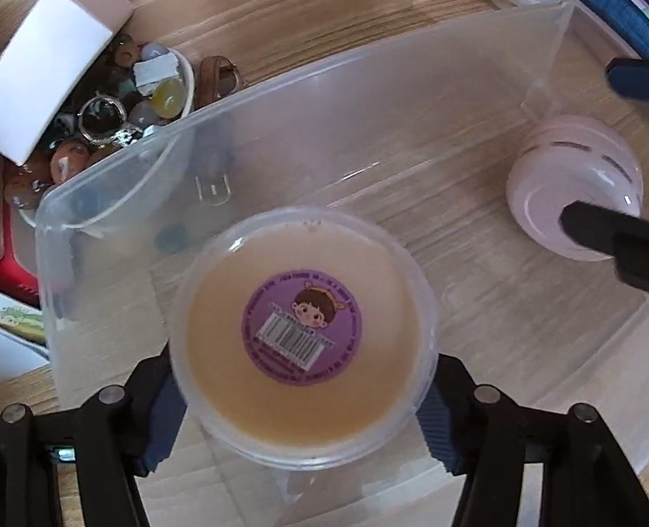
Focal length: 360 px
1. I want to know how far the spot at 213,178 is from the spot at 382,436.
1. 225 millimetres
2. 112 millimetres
2
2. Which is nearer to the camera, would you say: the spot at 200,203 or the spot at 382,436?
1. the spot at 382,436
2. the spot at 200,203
1
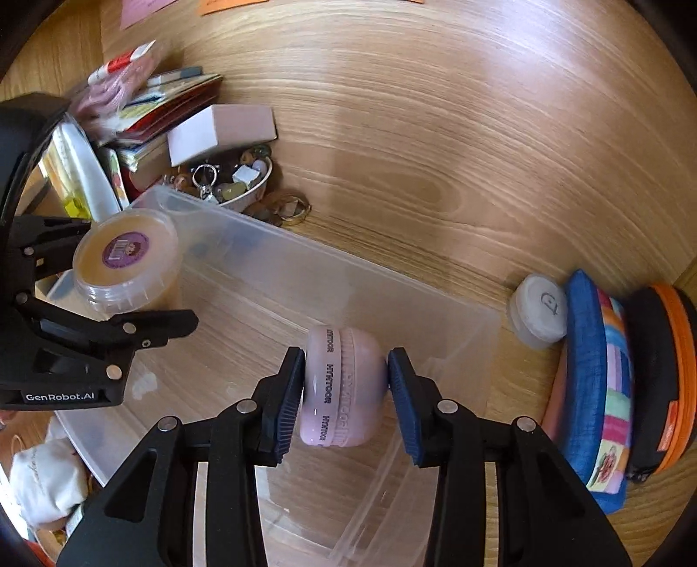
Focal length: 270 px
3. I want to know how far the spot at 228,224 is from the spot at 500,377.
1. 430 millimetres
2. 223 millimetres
2
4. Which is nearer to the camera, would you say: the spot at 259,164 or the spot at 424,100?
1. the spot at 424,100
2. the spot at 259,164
1
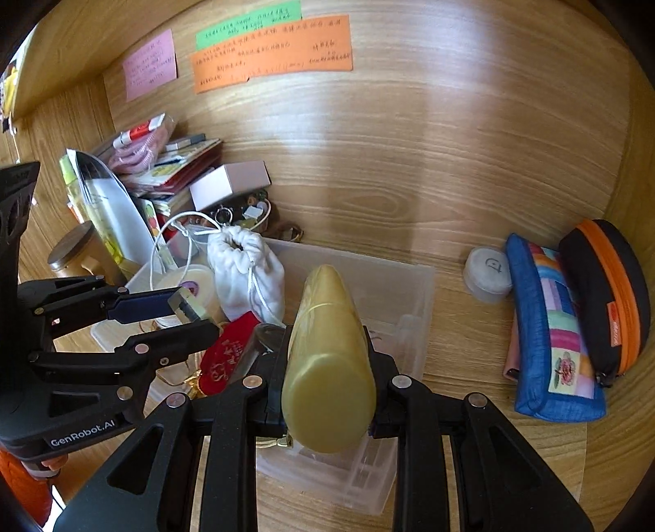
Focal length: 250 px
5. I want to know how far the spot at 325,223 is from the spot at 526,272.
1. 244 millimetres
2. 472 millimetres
1
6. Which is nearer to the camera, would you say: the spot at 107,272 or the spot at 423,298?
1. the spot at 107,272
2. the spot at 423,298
2
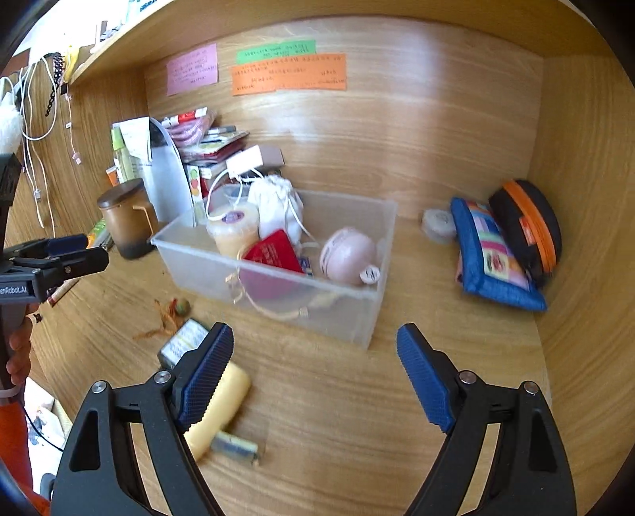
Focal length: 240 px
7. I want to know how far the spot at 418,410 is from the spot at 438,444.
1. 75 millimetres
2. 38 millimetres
2
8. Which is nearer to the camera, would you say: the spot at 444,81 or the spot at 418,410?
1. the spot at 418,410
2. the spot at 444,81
1
